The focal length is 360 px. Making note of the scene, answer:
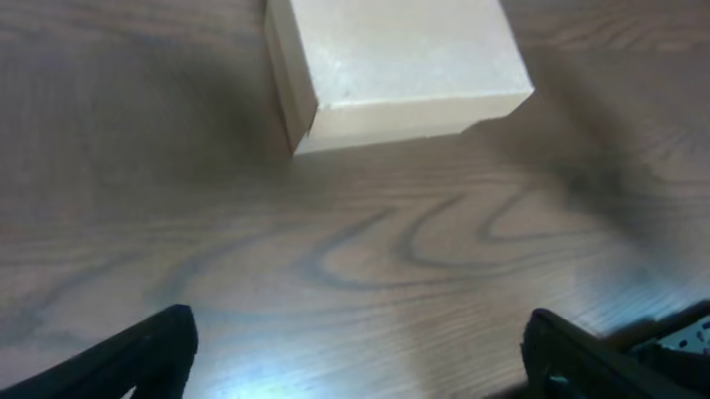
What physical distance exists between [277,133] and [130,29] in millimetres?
163

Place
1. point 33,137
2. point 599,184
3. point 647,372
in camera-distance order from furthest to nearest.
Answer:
point 599,184, point 33,137, point 647,372

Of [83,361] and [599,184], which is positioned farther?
[599,184]

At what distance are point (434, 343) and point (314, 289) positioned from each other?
0.131 metres

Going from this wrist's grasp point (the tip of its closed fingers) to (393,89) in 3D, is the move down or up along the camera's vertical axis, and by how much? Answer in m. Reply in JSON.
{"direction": "up", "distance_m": 0.117}

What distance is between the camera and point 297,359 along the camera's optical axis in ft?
1.002

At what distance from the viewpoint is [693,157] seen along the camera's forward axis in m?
0.591

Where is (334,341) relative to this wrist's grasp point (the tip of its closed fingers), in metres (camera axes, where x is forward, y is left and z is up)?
(0.224, 0.019, -0.093)

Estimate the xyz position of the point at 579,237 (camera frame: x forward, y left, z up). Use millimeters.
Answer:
(454, -282, -49)

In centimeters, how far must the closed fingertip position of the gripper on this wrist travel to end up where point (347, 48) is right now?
22.3

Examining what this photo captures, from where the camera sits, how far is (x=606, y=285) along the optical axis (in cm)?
44.8

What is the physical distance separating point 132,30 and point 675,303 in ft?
2.369

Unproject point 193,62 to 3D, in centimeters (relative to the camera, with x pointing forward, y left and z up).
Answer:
(34.2, 15.7, 13.1)

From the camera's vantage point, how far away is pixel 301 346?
1.016 feet

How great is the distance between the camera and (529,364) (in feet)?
0.302

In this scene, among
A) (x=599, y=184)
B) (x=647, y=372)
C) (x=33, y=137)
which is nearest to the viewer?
(x=647, y=372)

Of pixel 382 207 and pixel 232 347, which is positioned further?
pixel 382 207

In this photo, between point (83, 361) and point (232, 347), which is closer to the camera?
point (83, 361)

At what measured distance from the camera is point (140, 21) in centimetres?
33.5

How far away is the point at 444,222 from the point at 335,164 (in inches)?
5.26

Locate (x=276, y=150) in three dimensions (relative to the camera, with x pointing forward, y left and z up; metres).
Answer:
(0.349, 0.078, 0.048)

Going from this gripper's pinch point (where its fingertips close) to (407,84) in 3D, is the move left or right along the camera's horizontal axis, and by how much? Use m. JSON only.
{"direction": "right", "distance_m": 0.040}

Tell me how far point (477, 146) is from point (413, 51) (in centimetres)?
18.9

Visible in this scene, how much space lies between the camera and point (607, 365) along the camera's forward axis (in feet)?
0.215

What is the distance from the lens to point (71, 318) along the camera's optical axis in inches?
10.25

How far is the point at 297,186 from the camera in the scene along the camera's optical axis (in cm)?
34.6

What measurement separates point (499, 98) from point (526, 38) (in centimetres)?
28.8
